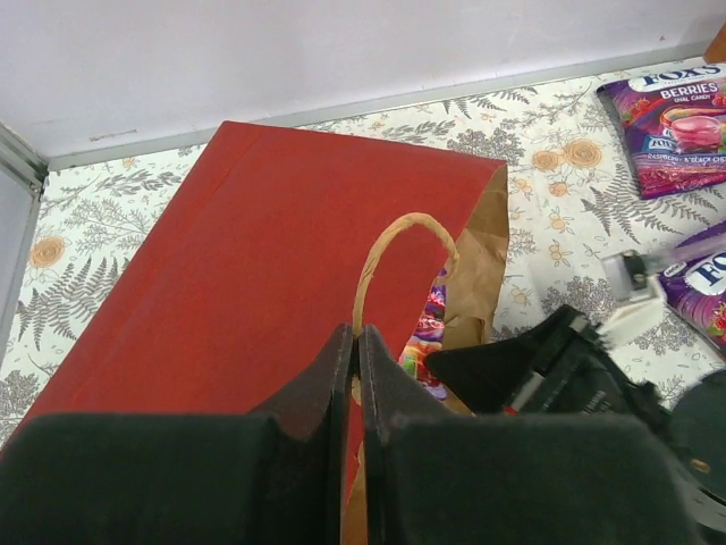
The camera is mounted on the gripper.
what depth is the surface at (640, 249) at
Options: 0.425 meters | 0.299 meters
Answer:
0.425 meters
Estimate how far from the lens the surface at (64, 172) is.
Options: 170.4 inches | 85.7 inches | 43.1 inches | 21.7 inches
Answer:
21.7 inches
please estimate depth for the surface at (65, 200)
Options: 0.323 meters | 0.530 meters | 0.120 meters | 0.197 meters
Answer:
0.530 meters
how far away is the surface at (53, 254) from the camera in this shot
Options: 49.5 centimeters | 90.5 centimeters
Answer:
49.5 centimeters
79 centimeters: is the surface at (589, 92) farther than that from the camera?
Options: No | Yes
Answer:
No
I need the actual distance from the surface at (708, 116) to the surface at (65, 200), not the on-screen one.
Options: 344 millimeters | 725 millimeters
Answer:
725 millimeters
